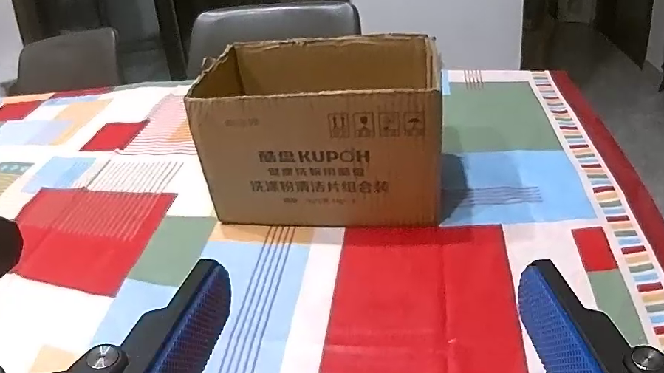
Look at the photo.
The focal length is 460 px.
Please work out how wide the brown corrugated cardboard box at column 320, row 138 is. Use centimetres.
approx. 23cm
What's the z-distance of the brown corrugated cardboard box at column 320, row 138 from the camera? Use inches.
approx. 15in
